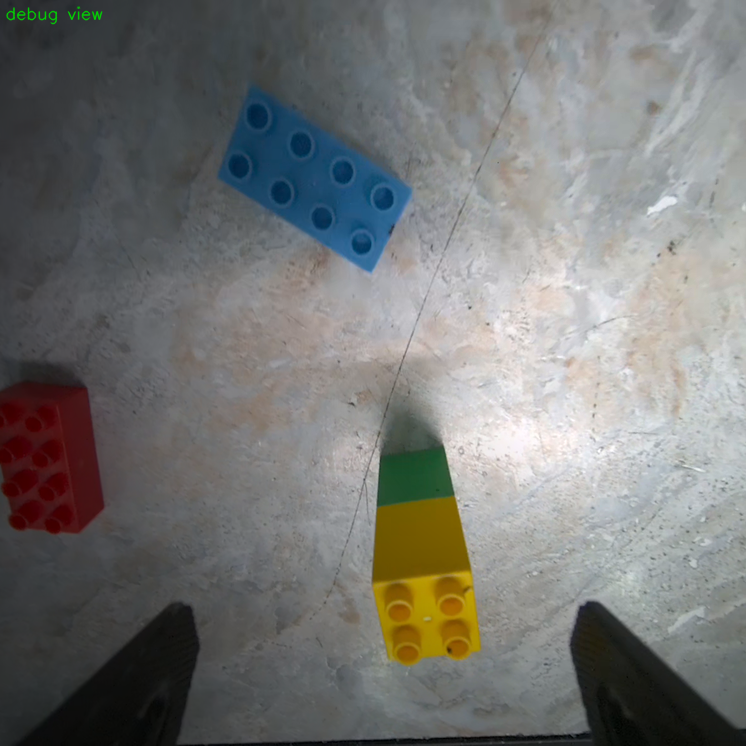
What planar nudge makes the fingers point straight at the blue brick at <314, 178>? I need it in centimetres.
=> left by 2.5 cm and up by 8.1 cm
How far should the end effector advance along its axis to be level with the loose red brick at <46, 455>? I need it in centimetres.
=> roughly 8.7 cm
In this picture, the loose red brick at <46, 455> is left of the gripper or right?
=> left
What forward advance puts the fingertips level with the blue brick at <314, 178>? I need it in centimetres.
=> roughly 10.1 cm
